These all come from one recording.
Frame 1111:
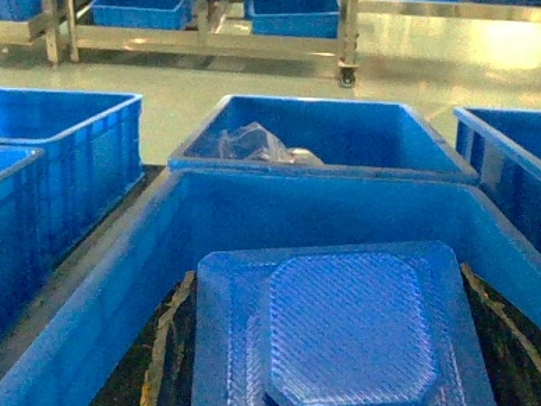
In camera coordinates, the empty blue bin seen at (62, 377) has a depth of 299 millimeters.
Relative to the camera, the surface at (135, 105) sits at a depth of 1013 millimeters.
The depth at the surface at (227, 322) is 81 millimeters.
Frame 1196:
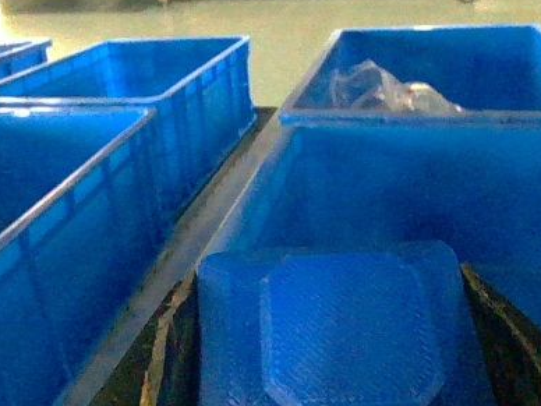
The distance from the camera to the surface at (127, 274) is 588 millimeters.
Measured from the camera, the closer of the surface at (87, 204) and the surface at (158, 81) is the surface at (87, 204).
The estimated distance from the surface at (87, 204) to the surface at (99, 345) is 130 millimeters.
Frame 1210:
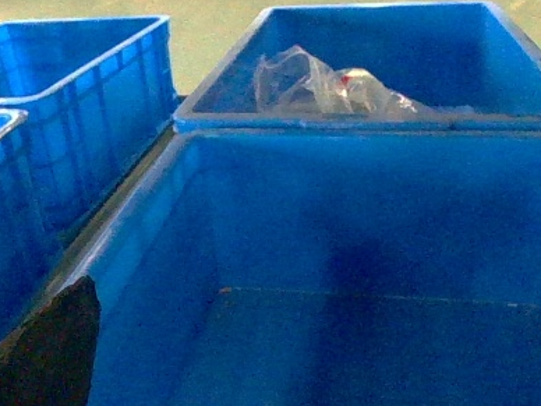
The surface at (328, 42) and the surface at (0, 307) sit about 593 millimeters from each other.
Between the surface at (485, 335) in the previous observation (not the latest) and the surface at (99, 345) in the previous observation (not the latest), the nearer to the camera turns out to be the surface at (485, 335) in the previous observation (not the latest).
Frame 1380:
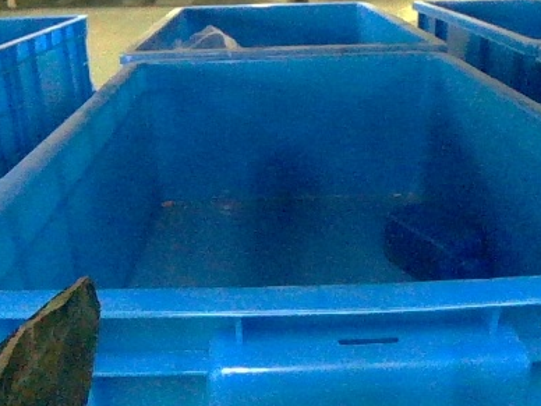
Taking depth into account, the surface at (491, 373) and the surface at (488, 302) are 22 millimeters apart.
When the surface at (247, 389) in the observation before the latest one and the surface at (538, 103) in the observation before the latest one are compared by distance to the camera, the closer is the surface at (247, 389) in the observation before the latest one.
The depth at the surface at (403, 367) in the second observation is 74 millimeters.
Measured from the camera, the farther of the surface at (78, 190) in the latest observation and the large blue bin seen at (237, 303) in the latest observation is the surface at (78, 190) in the latest observation.
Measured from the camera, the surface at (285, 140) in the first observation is 1052 millimeters away.
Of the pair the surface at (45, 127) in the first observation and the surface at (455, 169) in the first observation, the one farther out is the surface at (45, 127) in the first observation.
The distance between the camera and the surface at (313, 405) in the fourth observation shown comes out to 180 millimeters.
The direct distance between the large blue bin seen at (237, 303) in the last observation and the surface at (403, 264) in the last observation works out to 324 millimeters.
